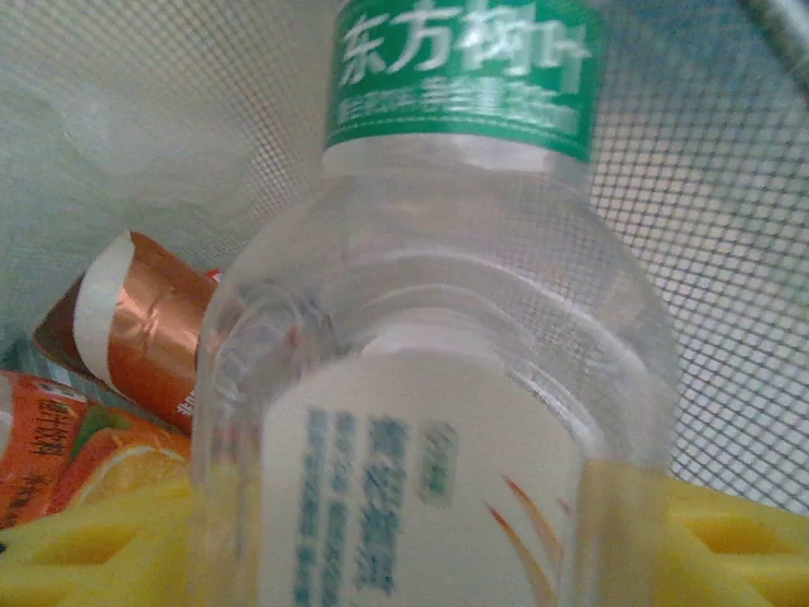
**Question:** Which thirds line could the orange-labelled bottle @ (x=51, y=443) reach without crossing the centre of the frame: left or right?
(A) right (B) left
**Answer:** (B) left

**Question:** To approach the copper-labelled bottle @ (x=145, y=329), should a gripper at the image's centre head left or right in the picture?
(A) right (B) left
**Answer:** (B) left

**Question:** Relative to the orange-labelled bottle @ (x=51, y=443), is the camera's pointing error a rightward one?
(A) no (B) yes
**Answer:** (B) yes

**Question:** Which border of the image, right or left, is farther from the copper-labelled bottle @ (x=145, y=329)?
(A) right (B) left
**Answer:** (A) right

